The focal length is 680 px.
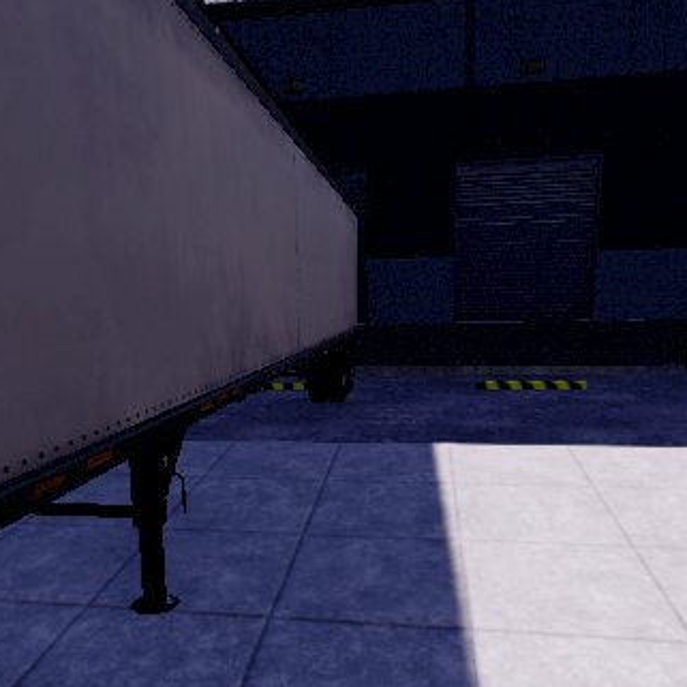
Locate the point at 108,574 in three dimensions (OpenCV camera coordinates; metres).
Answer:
(-1.73, 1.70, 4.77)

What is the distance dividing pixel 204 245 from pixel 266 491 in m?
2.62

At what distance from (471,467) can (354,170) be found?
1018 centimetres

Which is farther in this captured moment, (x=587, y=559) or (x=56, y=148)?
(x=587, y=559)

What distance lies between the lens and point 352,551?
16.8ft

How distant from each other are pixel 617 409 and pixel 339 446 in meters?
6.57

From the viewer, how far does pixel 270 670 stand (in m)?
3.66

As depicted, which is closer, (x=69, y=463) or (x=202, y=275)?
(x=69, y=463)

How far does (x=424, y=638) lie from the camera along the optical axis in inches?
156

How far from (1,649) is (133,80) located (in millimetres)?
3371

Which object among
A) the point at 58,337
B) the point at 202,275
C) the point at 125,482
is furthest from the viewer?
the point at 125,482

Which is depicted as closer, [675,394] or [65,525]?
[65,525]

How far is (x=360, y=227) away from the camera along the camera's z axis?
1616 centimetres

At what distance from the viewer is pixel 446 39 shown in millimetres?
15171

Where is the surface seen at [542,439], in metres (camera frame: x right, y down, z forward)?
(2.84, 1.44, 10.05)

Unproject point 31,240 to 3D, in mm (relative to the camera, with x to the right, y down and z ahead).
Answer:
(-1238, -395, 2658)

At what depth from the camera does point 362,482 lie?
21.6 feet

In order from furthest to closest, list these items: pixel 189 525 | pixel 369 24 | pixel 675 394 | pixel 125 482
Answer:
pixel 369 24, pixel 675 394, pixel 125 482, pixel 189 525

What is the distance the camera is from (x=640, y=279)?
1548 centimetres

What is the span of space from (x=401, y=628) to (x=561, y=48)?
1393 cm

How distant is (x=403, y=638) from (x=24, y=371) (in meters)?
2.69

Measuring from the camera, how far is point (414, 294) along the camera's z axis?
16044 mm

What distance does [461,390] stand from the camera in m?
14.6
